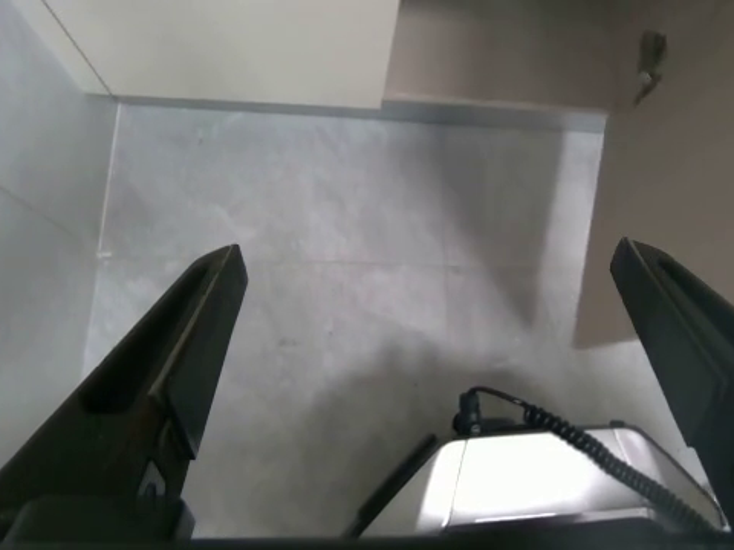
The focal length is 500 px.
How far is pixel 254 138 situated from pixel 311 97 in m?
0.169

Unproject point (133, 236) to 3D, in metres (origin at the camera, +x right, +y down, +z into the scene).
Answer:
(-0.362, -0.061, 0.796)

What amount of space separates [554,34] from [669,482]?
24.96 inches

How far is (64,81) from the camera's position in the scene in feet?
2.217

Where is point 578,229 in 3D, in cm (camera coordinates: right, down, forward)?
(37.1, -7.9, 85.1)

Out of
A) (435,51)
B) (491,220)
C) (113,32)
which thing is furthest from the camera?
(491,220)

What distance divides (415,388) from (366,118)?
1.533 feet

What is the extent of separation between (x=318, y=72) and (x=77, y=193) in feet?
1.254

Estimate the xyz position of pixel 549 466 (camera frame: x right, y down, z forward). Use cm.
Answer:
(20.2, 21.2, 53.6)

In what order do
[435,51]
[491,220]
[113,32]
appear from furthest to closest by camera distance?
[491,220] > [435,51] > [113,32]

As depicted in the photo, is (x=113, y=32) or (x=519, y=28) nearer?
(x=113, y=32)

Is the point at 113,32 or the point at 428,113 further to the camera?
the point at 428,113

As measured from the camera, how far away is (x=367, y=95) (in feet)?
2.352

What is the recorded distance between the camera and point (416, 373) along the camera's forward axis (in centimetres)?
78.0

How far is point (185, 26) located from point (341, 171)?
33.0cm

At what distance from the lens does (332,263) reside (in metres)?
0.812

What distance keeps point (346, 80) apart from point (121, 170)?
39.8 centimetres

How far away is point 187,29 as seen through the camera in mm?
591

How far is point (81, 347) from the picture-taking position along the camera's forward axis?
29.51 inches

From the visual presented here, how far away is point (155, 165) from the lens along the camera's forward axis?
2.699 ft

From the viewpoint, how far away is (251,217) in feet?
2.690

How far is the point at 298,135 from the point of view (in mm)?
857
